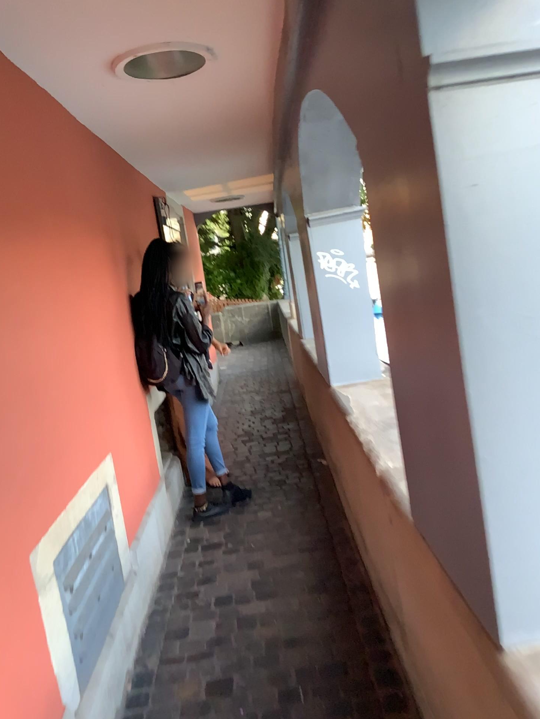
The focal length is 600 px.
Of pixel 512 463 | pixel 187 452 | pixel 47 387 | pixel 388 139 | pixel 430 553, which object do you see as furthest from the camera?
pixel 187 452

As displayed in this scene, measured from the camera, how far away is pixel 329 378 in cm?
344

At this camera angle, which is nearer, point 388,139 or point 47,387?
point 388,139

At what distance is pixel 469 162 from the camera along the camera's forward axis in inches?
35.4

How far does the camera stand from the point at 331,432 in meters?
3.48

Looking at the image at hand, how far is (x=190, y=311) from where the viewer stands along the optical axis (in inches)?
134

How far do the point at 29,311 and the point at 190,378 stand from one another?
5.18ft

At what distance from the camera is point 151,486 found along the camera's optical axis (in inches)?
128

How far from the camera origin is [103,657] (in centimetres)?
202

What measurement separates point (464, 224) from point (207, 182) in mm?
4305

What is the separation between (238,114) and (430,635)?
94.9 inches

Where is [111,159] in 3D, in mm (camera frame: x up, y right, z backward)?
(1110, -876, -3307)

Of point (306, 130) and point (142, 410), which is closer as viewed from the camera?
point (306, 130)

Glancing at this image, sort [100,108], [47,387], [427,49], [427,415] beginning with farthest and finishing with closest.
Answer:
[100,108] > [47,387] > [427,415] > [427,49]

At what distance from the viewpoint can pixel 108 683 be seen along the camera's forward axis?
205cm

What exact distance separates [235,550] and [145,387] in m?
0.98

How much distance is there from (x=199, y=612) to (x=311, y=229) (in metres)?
1.92

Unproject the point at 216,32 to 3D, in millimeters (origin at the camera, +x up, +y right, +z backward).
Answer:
(1093, -180, -1989)

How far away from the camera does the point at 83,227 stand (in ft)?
8.21

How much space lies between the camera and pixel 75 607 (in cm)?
186

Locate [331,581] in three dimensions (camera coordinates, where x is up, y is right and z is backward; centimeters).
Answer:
(-99, 28, -269)

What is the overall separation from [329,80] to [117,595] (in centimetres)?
193

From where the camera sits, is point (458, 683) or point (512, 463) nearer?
point (512, 463)
